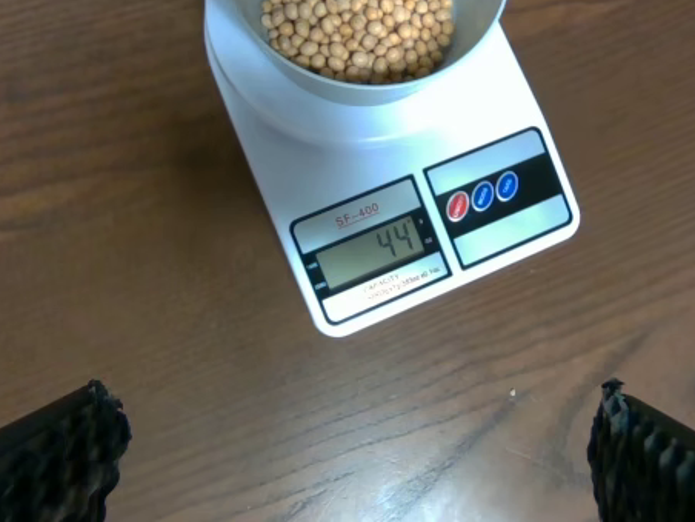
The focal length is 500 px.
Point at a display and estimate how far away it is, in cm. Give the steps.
Location: (391, 244)
Opposite edges: (324, 271), (418, 233)
Span in the image = √((418 − 324)² + (271 − 233)²) = 101 px
Actual span ≈ 5.1 cm
Distance from the camera = focal length × actual span / span in the image = 500 × 5.1 / 101 = 25.2 cm
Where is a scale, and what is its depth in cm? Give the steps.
Location: (414, 185)
Opposite edges: (249, 165), (514, 57)
Span in the image = √((514 − 249)² + (165 − 57)²) = 286 px
Actual span ≈ 15.0 cm
Distance from the camera = focal length × actual span / span in the image = 500 × 15.0 / 286 = 26.2 cm
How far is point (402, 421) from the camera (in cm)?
25.7
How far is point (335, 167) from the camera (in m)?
0.248
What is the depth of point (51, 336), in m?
0.247
